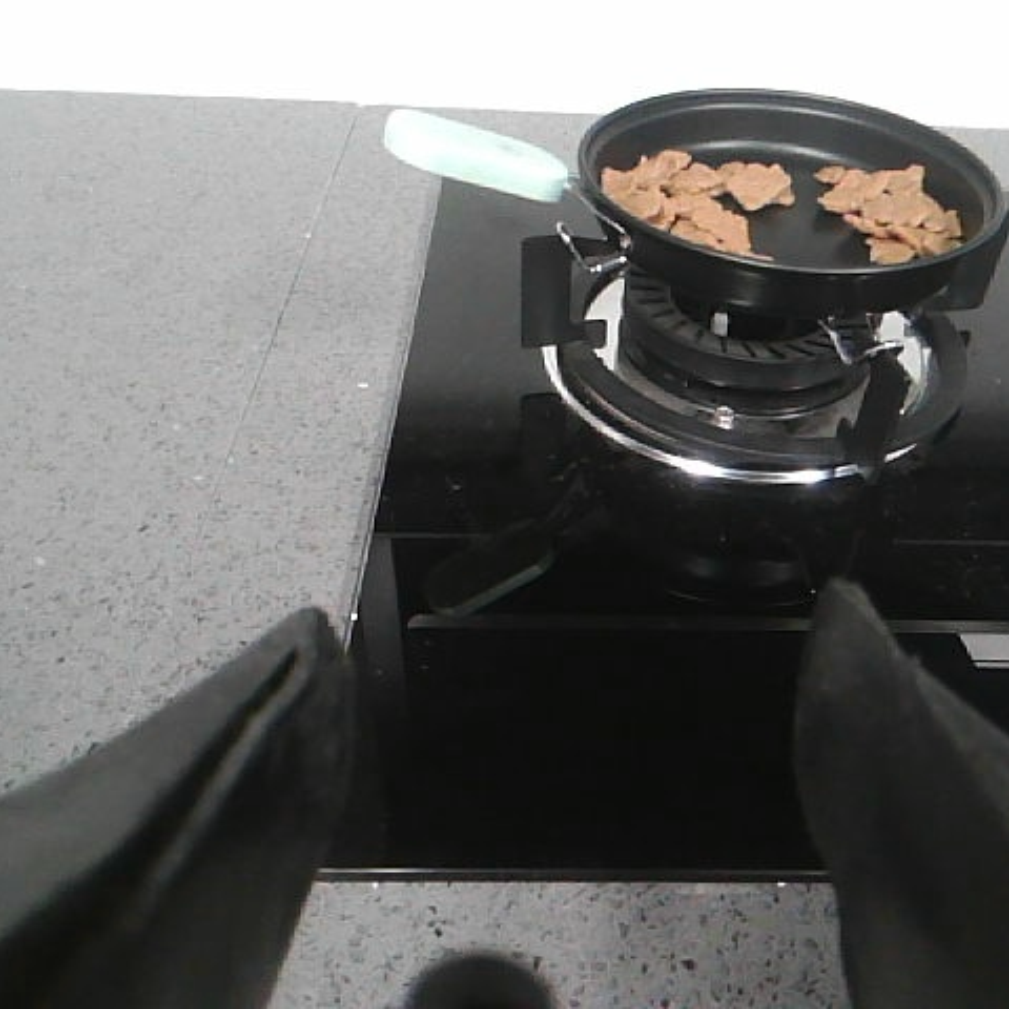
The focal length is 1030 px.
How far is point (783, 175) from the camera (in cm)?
43.9
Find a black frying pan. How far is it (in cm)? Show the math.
Location: (818, 274)
Edge pixels: (422, 167), (1008, 226)
Span in pixels = √((1008 - 422)² + (226 - 167)²) = 589 px
Physical span ≈ 20.9 cm
Distance from the camera = focal length · physical span / span in pixels = 1030 · 20.9 / 589 = 36.5 cm
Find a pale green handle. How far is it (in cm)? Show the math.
Location: (450, 148)
Edge pixels: (386, 129), (565, 183)
Span in pixels = √((565 - 386)² + (183 - 129)²) = 187 px
Physical span ≈ 6.2 cm
Distance from the camera = focal length · physical span / span in pixels = 1030 · 6.2 / 187 = 34.1 cm
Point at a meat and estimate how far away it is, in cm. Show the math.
Location: (883, 204)
Edge pixels: (841, 214), (957, 214)
Span in pixels = 957 - 841 = 116 px
Physical span ≈ 4.5 cm
Distance from the camera = focal length · physical span / span in pixels = 1030 · 4.5 / 116 = 40.0 cm
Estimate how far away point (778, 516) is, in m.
0.381
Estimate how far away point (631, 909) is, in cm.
27.1
